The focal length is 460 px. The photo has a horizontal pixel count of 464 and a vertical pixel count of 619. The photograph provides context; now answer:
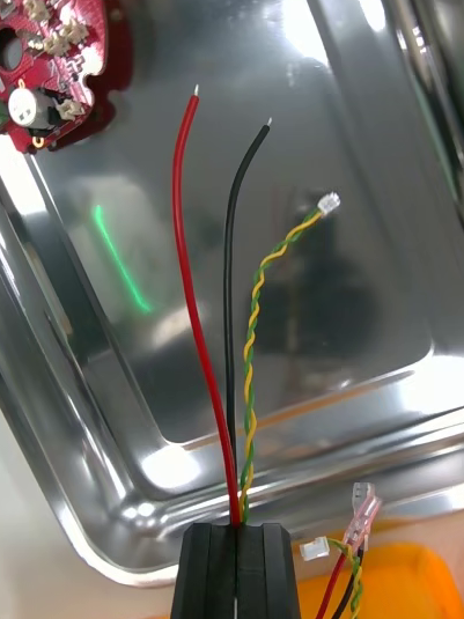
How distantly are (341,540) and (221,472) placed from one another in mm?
69

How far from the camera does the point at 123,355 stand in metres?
0.236

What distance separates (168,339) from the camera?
0.230m

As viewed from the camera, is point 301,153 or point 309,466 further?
point 309,466

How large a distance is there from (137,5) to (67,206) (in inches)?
3.78

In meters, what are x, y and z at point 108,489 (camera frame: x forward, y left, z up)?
(0.241, 0.066, -0.096)

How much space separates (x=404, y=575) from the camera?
0.214m

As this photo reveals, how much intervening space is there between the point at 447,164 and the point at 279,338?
106 mm

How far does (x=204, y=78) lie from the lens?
0.672 ft

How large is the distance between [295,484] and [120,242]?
0.483 ft

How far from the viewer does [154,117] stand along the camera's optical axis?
0.695ft

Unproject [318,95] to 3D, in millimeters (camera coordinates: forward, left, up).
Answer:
(198, -38, 93)

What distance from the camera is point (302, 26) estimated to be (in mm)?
194

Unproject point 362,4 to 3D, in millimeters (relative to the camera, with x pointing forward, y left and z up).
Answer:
(188, -54, 127)

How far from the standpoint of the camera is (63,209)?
22.7cm

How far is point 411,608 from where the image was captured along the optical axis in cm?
19.3

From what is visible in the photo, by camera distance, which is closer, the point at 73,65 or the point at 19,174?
the point at 73,65

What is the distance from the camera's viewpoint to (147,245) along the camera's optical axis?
0.732ft

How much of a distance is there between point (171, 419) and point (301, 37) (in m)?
0.189

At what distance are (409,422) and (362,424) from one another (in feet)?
0.071

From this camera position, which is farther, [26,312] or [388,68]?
[26,312]
